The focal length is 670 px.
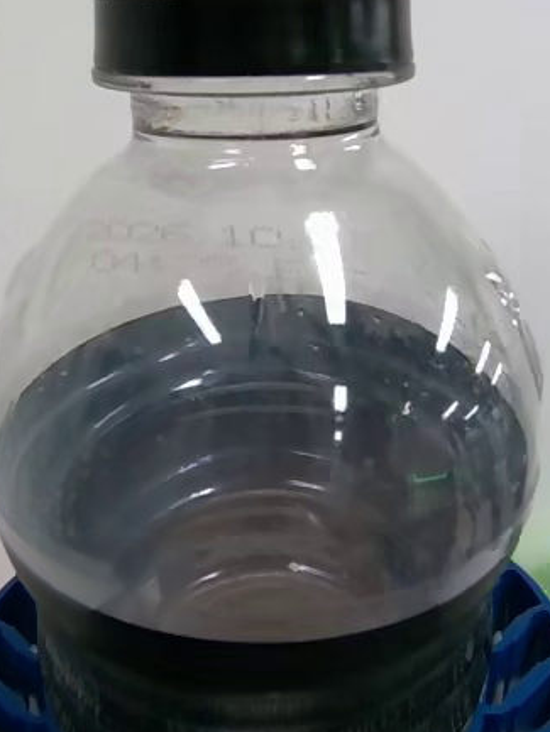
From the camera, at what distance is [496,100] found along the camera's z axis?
1.193 feet

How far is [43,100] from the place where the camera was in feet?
0.916

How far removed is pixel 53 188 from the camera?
29.1 cm

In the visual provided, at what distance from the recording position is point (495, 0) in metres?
0.345

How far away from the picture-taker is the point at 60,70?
0.914 feet

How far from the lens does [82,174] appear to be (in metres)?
0.294

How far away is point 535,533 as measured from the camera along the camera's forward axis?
0.490 metres

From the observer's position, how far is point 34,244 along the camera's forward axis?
0.294m
